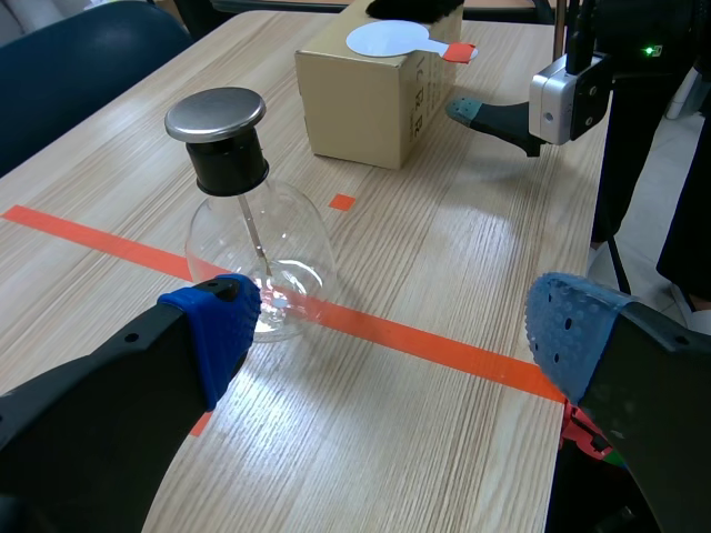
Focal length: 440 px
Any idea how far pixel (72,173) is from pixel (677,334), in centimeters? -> About 54.8 centimeters apart.
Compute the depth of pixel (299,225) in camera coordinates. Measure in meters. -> Around 0.263 meters.
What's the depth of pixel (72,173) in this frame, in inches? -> It's 18.4 inches away.
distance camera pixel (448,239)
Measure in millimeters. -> Pixel (448,239) sits about 350 millimeters away.
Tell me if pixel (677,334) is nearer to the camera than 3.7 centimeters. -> no
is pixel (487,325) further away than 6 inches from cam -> yes
